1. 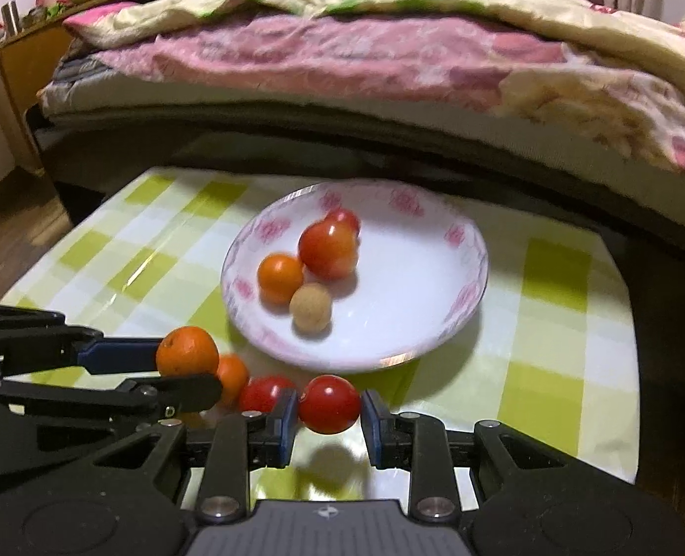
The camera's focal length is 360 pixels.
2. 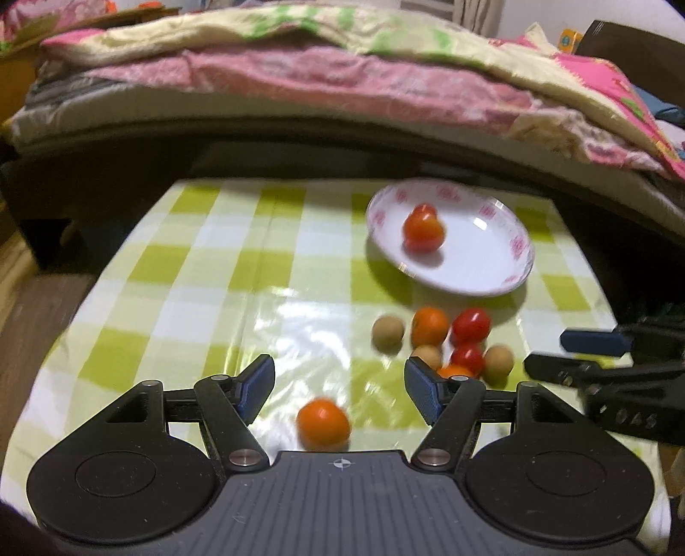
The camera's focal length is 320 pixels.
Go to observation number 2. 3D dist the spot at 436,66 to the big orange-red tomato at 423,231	22.8 centimeters
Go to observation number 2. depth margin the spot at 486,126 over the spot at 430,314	7.0 centimeters
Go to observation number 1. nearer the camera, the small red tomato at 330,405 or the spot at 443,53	The small red tomato at 330,405
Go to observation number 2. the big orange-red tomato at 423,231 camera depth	30.3 centimeters
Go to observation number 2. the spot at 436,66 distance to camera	31.9 centimeters
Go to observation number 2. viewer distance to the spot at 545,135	30.8 centimeters
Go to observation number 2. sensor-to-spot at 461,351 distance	22.8 centimeters
